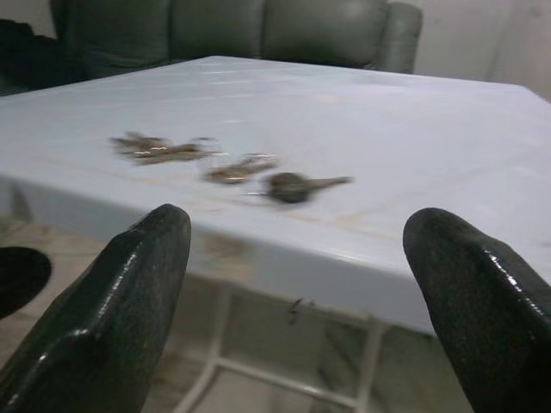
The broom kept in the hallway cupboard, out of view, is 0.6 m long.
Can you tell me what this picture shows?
A blurry bunch of keys lies on a white table, seen between two dark gripper fingers, with a padded sofa behind.
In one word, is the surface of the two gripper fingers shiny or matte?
Shiny
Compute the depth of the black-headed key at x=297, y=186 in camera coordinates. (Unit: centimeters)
The black-headed key at x=297, y=186 sits about 25.7 cm away.
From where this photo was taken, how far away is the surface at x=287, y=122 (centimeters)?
42.0 cm, roughly.
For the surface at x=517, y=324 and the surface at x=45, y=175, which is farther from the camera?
My answer is the surface at x=45, y=175.
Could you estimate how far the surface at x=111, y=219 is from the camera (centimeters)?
Roughly 24.8 cm.
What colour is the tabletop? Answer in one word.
White
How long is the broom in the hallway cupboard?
0.6 m long
